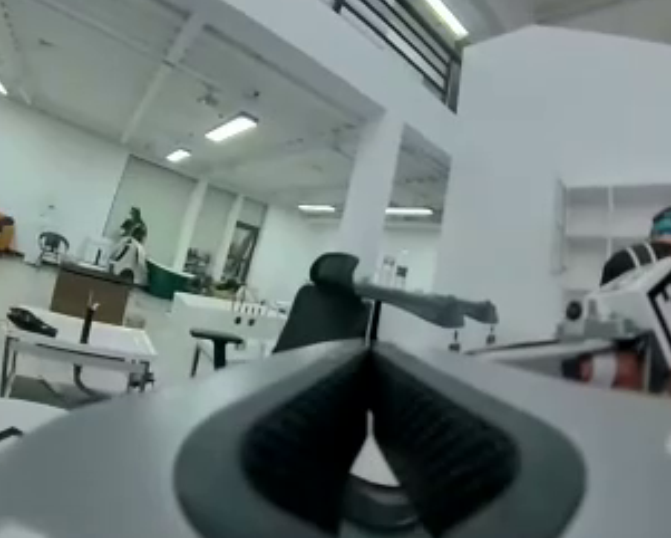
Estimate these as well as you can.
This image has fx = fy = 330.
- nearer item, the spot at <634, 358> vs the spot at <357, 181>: The spot at <634, 358>.
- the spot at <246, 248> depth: 6.00 meters.
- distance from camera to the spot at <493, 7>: 3.41 meters.
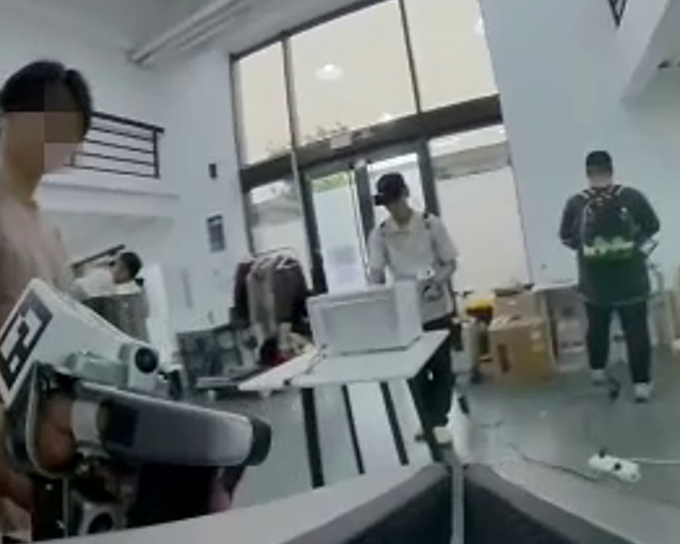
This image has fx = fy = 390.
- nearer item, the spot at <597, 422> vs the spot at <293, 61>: The spot at <597, 422>.
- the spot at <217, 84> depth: 5.39 meters.
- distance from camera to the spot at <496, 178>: 3.89 meters.
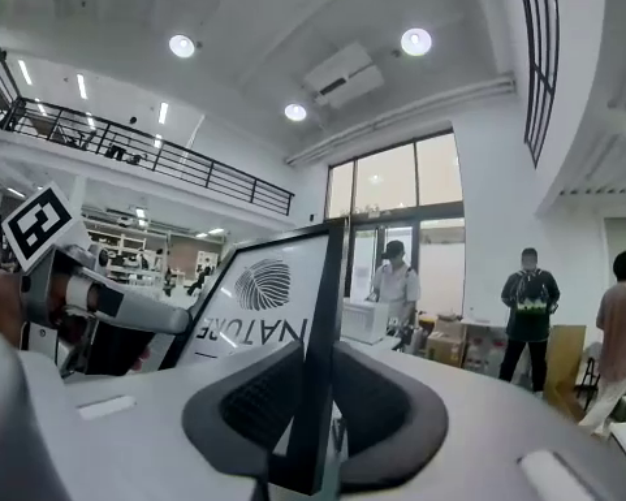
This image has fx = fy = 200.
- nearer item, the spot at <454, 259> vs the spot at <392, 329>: The spot at <392, 329>.
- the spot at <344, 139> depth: 4.78 meters.
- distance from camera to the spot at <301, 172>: 6.29 meters.
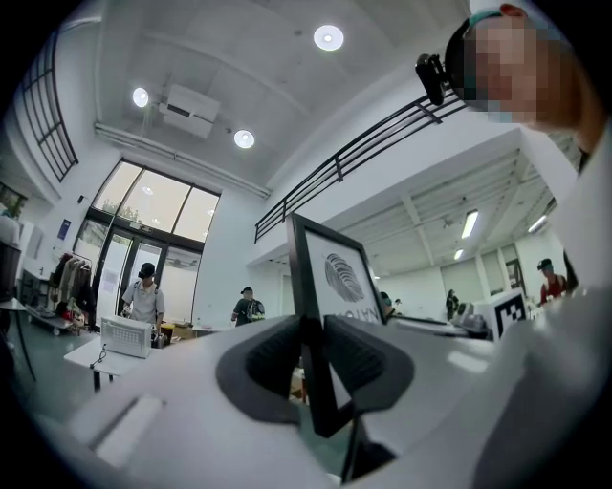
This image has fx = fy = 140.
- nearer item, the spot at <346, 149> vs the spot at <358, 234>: The spot at <346, 149>.
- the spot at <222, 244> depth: 3.59 meters.
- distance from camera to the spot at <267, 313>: 3.83 meters.
